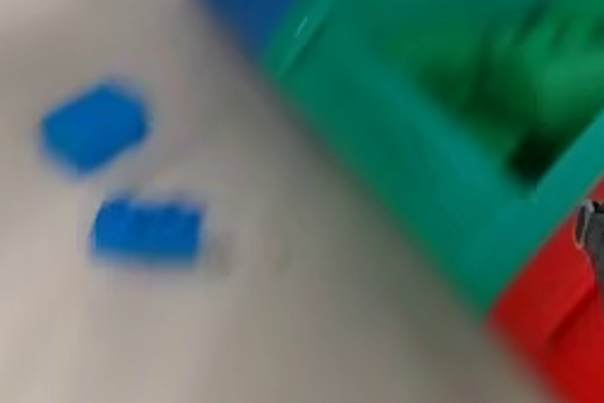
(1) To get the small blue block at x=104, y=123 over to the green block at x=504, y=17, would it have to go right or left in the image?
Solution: right
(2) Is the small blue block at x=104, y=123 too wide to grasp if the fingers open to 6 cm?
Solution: no
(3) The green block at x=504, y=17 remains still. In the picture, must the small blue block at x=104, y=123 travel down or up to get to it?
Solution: up
